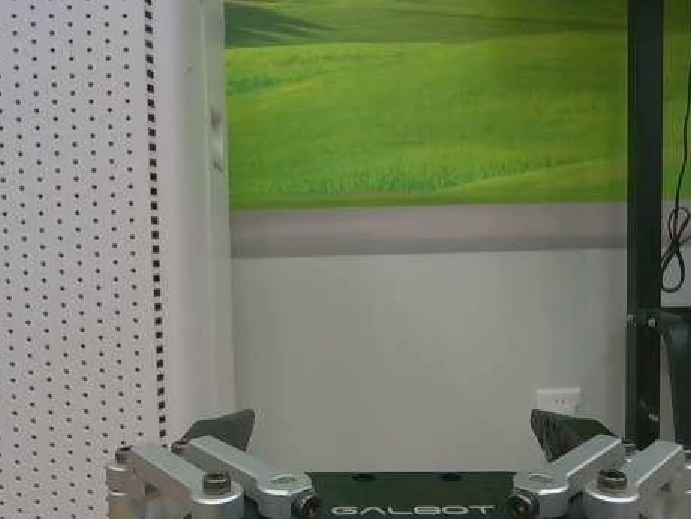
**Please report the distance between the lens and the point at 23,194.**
Approximately 57 centimetres.

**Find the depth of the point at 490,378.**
Approximately 107 centimetres.

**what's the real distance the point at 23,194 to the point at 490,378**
Approximately 81 centimetres.

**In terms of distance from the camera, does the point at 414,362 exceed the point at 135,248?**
Yes.

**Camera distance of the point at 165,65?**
Approximately 59 centimetres.

